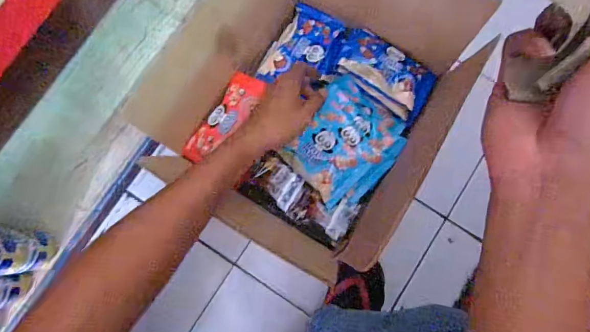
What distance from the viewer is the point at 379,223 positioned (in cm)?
56.6

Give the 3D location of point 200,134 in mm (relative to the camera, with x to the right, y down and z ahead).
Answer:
(-139, -47, 577)

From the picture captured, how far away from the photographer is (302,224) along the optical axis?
599mm

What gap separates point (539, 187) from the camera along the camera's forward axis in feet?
0.696

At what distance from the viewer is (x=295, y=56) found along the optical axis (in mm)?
631

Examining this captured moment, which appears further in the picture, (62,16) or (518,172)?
(62,16)

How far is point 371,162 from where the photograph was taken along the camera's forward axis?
586 millimetres

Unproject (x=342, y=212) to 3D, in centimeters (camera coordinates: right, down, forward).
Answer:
(7.3, 7.1, 59.5)

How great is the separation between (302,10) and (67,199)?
53.3cm

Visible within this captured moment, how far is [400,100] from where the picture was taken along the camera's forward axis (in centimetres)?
59.4

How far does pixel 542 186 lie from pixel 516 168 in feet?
0.051

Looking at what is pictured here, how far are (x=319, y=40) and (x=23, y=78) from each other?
54.3 centimetres

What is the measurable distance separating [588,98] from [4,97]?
847 mm

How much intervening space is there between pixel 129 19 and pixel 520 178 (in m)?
0.773

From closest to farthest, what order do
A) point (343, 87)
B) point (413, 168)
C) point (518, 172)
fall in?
point (518, 172) < point (413, 168) < point (343, 87)

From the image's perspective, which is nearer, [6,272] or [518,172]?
[518,172]

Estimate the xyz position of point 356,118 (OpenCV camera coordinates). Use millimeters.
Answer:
(96, -74, 609)

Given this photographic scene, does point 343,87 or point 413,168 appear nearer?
point 413,168

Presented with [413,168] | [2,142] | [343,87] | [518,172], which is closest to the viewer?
[518,172]

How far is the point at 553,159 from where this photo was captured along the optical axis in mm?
209

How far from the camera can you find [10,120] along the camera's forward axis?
726mm

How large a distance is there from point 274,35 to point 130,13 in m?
0.339

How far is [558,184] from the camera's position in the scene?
208 mm
